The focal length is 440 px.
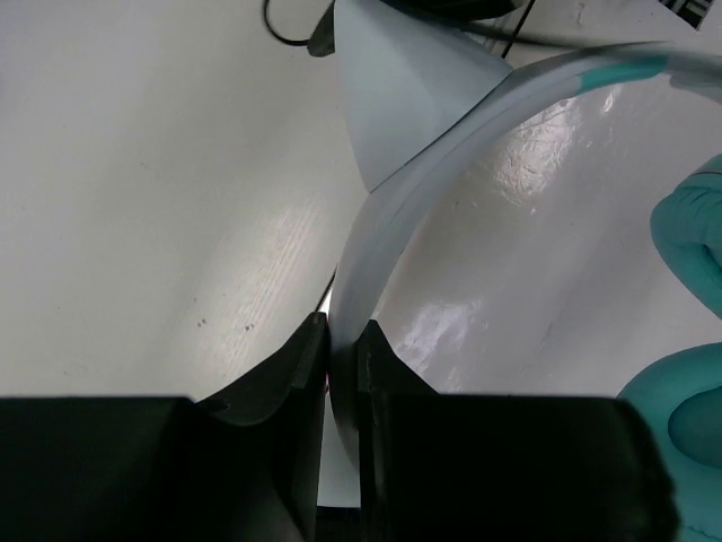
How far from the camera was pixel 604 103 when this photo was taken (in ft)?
1.198

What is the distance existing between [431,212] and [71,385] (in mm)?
353

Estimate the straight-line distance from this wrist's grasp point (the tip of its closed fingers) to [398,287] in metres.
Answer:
0.236

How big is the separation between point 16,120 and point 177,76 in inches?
5.52

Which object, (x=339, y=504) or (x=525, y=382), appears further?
(x=525, y=382)

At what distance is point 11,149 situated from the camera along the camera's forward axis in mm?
368

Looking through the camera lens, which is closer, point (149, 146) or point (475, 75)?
point (475, 75)

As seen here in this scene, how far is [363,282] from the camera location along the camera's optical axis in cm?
12.8

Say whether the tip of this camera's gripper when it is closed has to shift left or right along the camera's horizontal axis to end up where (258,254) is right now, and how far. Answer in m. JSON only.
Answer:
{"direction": "left", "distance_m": 0.082}

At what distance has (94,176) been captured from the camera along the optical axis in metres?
0.371

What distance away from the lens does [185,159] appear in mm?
371

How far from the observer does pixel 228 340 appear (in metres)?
0.390

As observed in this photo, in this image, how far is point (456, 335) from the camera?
1.273 ft

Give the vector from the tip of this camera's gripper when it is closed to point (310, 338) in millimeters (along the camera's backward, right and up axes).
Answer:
(30, -7, 0)

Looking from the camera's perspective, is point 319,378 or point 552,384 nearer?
point 319,378

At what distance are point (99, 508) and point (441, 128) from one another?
0.101 metres

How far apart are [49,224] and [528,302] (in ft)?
1.374

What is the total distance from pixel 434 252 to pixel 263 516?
32.8 centimetres

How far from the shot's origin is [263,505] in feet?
0.206

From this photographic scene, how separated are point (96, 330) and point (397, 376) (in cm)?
38.1

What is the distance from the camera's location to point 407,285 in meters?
0.382

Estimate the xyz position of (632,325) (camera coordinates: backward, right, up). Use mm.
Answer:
(-391, 242, -45)

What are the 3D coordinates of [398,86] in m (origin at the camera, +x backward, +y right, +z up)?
(-0.112, 0.010, 0.048)

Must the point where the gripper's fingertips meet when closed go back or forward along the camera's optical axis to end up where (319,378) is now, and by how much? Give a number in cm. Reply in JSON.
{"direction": "back", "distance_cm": 3.3}

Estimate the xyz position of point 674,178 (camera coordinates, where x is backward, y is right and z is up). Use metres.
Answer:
(-0.375, 0.268, 0.082)
